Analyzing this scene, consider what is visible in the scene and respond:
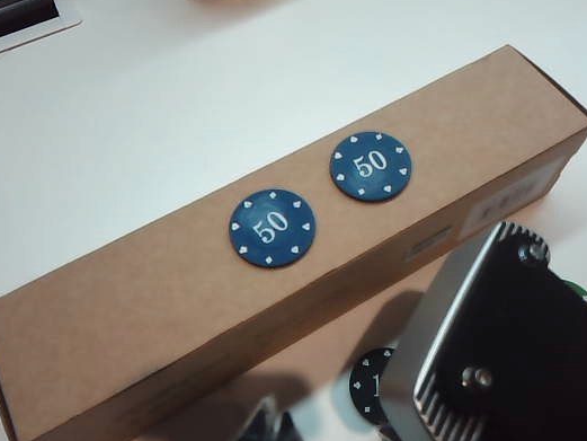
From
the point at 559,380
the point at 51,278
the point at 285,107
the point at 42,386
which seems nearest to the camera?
the point at 559,380

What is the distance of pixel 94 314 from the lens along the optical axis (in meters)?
0.22

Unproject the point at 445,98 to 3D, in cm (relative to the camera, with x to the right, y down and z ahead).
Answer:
(7.8, -6.2, 25.8)

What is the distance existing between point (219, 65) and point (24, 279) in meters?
0.19

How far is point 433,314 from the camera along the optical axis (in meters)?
0.15

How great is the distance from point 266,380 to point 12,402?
0.11m

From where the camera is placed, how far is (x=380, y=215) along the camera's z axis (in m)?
0.23

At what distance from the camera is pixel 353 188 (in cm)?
23.4

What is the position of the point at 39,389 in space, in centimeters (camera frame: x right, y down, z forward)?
(-9.8, 6.6, 20.4)

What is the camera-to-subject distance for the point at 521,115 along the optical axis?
0.823 ft

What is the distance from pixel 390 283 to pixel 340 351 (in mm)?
46

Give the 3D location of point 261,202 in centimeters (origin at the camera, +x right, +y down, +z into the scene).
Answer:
(-1.4, -0.8, 23.3)

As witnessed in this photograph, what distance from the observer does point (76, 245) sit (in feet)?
1.01

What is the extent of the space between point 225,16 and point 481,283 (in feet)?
1.04

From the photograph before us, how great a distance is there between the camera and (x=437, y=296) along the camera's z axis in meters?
0.15

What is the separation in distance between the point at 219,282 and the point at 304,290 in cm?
3.7

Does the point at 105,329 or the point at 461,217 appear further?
the point at 461,217

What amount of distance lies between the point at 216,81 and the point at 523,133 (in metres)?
0.21

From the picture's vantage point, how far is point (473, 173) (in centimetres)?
23.7

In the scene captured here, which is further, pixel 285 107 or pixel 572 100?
pixel 285 107

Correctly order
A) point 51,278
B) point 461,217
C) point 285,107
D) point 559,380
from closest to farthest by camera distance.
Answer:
point 559,380 → point 51,278 → point 461,217 → point 285,107

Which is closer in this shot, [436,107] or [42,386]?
[42,386]

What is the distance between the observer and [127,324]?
0.21 meters
